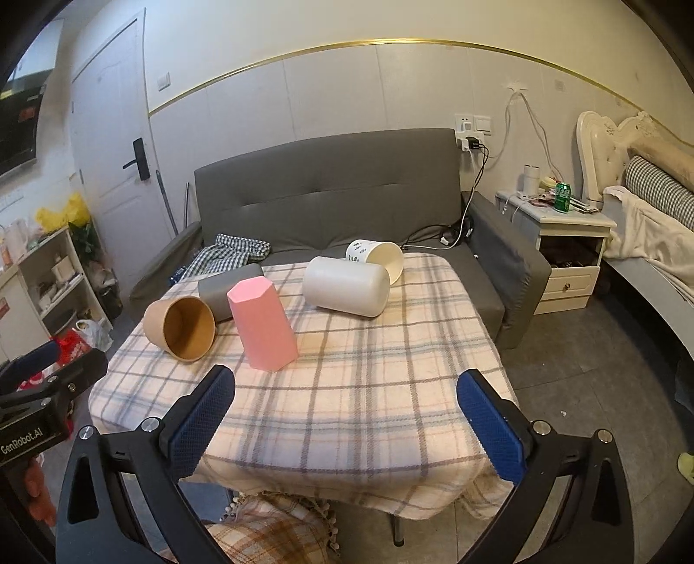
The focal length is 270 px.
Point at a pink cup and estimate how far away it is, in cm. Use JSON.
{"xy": [266, 333], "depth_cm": 27.3}
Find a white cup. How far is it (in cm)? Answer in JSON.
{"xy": [384, 253], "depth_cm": 39.5}
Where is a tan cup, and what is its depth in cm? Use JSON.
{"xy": [179, 326], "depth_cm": 36.4}
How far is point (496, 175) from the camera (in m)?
1.005
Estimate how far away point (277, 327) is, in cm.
28.1
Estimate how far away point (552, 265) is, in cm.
89.4
